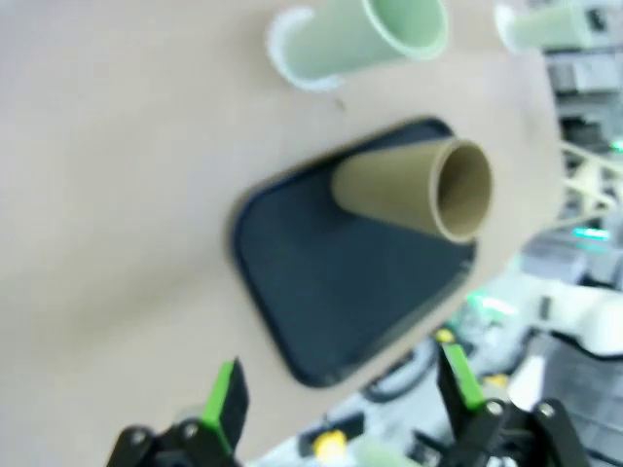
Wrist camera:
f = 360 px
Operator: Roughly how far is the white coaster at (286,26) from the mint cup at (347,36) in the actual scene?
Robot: around 12.7 centimeters
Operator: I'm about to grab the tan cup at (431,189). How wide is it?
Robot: around 7.3 centimeters
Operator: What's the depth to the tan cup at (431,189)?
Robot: around 25.9 centimeters
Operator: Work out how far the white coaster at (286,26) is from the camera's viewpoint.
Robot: around 33.1 centimeters
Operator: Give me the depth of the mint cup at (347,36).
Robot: around 24.1 centimeters
